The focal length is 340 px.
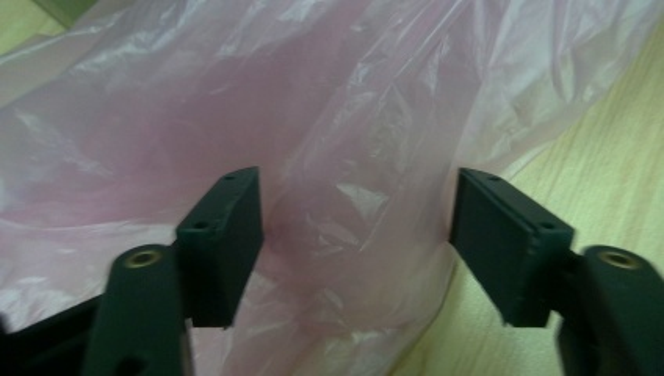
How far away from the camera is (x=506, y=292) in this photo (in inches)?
2.82

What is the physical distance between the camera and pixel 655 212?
10.7 cm

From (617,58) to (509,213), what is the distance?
3.64 inches

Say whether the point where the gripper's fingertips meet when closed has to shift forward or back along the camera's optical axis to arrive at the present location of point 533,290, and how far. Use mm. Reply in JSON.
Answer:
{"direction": "back", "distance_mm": 45}

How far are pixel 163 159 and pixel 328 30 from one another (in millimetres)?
79

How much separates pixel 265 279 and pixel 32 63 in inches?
5.45

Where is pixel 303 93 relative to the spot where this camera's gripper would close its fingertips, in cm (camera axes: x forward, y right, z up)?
(1.0, -2.1, 4.1)

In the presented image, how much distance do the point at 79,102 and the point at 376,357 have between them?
0.137 m

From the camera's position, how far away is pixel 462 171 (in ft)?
0.306

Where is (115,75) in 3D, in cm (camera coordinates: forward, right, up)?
(13.1, -8.4, 4.3)

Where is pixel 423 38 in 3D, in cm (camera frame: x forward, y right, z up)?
(12.7, 3.5, 5.6)

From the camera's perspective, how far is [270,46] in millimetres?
131

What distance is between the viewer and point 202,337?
0.092 m

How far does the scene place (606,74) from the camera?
118mm

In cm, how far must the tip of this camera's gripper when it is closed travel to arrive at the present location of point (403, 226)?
1.8

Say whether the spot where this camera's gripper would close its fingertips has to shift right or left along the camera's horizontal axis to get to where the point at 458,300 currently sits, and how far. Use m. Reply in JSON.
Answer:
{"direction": "right", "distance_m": 0.028}

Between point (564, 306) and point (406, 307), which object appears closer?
point (564, 306)

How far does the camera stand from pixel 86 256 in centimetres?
10.4

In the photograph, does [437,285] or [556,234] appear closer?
[556,234]

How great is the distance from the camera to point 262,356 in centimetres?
9.1

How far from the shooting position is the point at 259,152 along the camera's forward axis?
0.116 m

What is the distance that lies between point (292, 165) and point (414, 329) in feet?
0.206

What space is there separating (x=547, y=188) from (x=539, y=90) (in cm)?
3.3

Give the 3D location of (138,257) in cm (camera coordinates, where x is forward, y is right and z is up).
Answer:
(6.7, -3.8, -1.4)
